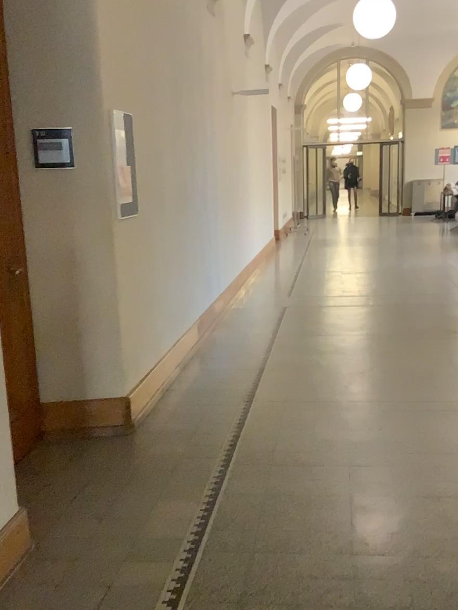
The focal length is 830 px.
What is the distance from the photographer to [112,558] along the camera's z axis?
320 cm

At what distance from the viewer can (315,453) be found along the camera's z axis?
432cm

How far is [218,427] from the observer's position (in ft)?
15.9

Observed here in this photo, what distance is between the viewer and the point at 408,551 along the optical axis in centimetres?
318

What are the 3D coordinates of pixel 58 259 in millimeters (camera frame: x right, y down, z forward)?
(-952, -252, 4669)

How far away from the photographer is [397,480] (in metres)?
3.90

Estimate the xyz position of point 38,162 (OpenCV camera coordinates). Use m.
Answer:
(-1.03, -0.77, 4.57)

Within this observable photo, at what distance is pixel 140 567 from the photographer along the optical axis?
3.13 m

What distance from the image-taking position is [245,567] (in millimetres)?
3095

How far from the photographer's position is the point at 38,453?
4.45 m

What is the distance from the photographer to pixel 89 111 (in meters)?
4.58

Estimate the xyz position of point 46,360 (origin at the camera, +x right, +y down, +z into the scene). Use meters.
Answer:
(-1.04, 0.32, 4.71)
